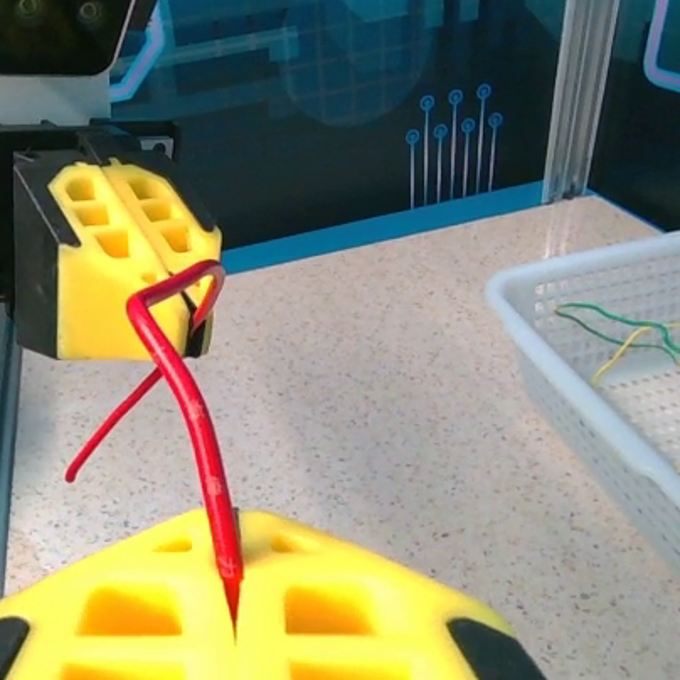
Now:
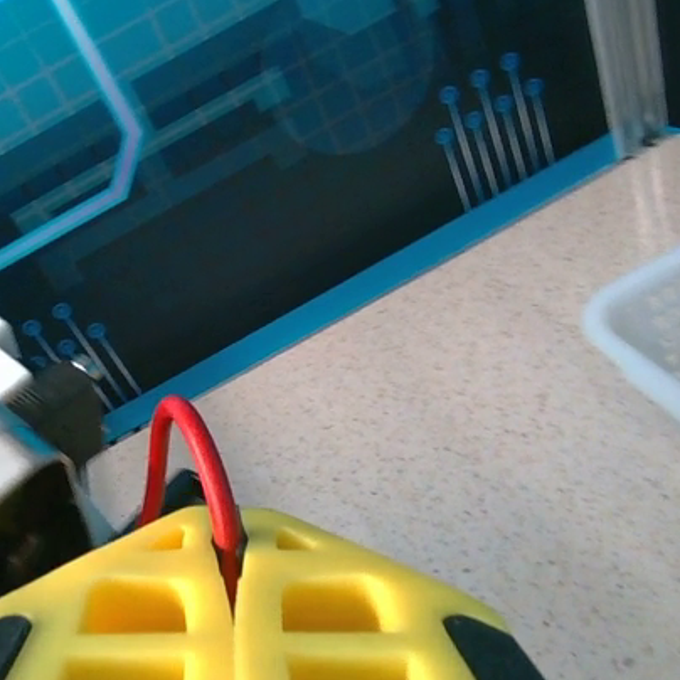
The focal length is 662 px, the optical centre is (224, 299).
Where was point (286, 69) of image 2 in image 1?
[303, 32]
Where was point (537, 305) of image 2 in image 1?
[448, 290]
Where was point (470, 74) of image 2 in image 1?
[449, 91]
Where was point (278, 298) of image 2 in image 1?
[232, 232]
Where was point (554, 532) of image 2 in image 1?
[416, 446]
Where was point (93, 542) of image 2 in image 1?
moved
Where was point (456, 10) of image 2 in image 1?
[455, 32]
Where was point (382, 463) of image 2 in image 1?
[293, 375]
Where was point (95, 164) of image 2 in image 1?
hidden
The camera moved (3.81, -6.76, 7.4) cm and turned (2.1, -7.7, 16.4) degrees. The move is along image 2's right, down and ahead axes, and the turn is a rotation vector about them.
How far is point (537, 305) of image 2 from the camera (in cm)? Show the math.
Same point in image 1: (448, 290)
Lens distortion: small
Corrected for the turn = (448, 290) rotated by (-2.1, 7.7, -16.4) degrees = (542, 235)
Parallax in y = 235 - 305 = -70 px
Pixels from centre = 235 - 299 = -64 px
Depth = (focal length · move down - pixels from centre · move ahead) / parallax = (662 · (-6.76) - (-64) · 7.4) / (-70) = (-4475.12 - (-473.6)) / (-70) = -4001.52 / (-70) = 57.2 cm
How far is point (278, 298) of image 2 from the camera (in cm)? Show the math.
Same point in image 1: (232, 232)
Lens distortion: small
Corrected for the turn = (232, 232) rotated by (-2.1, 7.7, -16.4) degrees = (304, 243)
Parallax in y = 243 - 298 = -55 px
Pixels from centre = 243 - 299 = -56 px
Depth = (focal length · move down - pixels from centre · move ahead) / parallax = (662 · (-6.76) - (-56) · 7.4) / (-55) = (-4475.12 - (-414.4)) / (-55) = -4060.72 / (-55) = 73.8 cm
